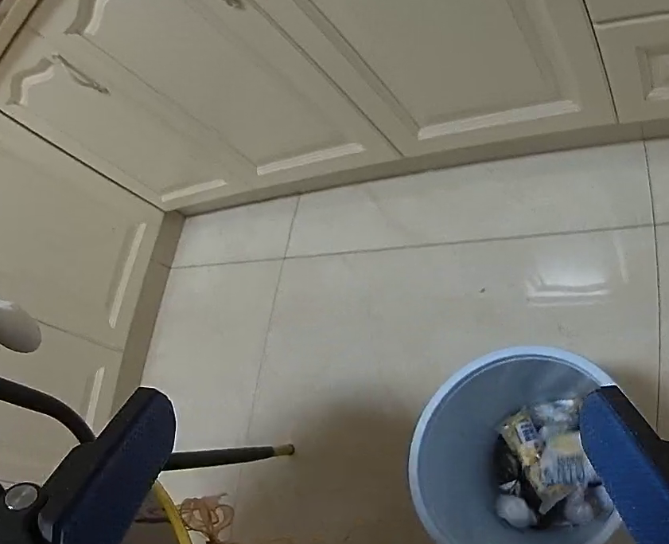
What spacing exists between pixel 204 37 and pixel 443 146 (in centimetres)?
45.9

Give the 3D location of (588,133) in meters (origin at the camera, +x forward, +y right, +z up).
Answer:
(0.741, 0.436, 0.237)

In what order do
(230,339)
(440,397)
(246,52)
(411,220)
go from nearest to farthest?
(440,397)
(246,52)
(411,220)
(230,339)

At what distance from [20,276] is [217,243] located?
548 millimetres

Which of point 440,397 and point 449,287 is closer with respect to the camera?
point 440,397

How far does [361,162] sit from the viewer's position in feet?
3.172

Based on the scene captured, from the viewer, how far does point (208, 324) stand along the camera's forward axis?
1.218 m

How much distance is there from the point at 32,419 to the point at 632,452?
1304mm

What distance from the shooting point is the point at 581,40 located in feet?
1.779

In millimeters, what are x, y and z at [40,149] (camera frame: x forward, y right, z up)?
(1080, -771, 305)

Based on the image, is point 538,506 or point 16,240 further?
point 16,240

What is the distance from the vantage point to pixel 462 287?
0.856 meters

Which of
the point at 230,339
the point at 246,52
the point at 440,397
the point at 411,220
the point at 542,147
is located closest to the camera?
the point at 440,397

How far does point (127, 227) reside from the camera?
130.9 cm

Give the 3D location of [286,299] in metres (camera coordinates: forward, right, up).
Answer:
(1.092, -0.107, -0.062)

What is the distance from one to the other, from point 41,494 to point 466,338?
2.632 feet

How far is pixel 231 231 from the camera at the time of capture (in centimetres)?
129.5

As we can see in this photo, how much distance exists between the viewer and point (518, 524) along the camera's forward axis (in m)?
0.565

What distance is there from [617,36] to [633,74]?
0.084 meters

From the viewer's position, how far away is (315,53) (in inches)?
27.25

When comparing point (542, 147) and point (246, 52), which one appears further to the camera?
point (542, 147)

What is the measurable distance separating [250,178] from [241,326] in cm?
34.8

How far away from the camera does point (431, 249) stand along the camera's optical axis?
91.9 centimetres
